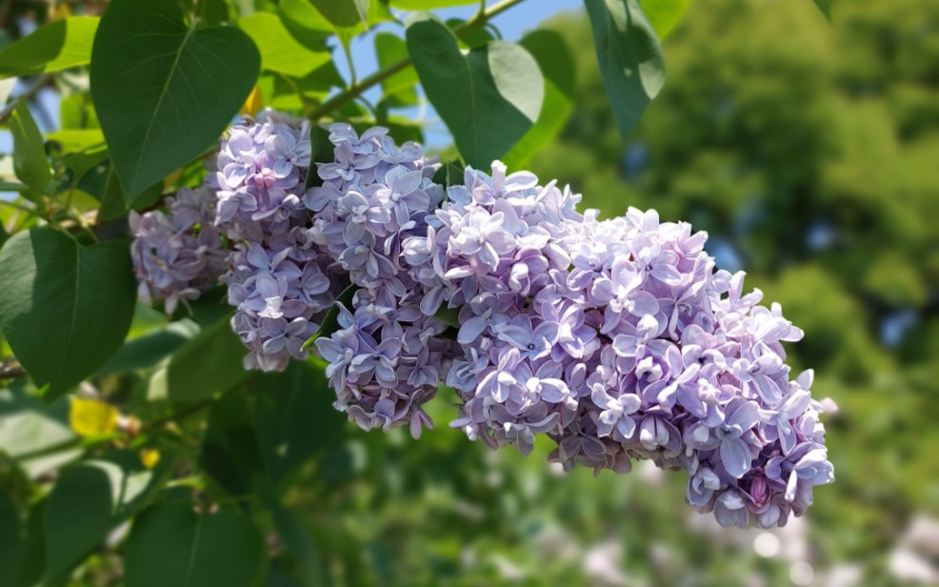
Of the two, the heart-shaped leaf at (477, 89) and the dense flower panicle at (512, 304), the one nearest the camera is the dense flower panicle.
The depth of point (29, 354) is 443 millimeters.
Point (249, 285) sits 429 millimeters from the camera.
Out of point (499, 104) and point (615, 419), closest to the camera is point (615, 419).
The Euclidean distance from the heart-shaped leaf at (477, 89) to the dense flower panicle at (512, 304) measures 93 millimeters.
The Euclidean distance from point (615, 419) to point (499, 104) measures 127 millimeters.
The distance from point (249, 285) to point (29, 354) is 72 millimeters.
